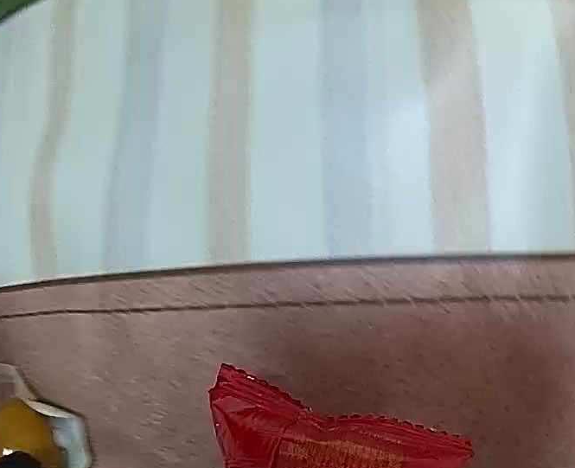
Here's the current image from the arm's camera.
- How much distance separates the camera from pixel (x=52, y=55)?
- 23 centimetres
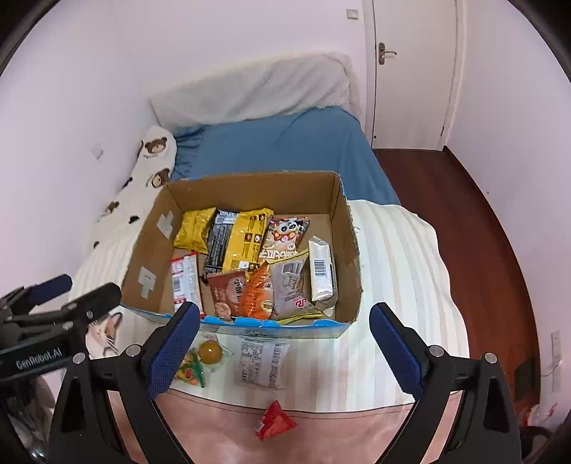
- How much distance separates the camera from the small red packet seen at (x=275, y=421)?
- 25 centimetres
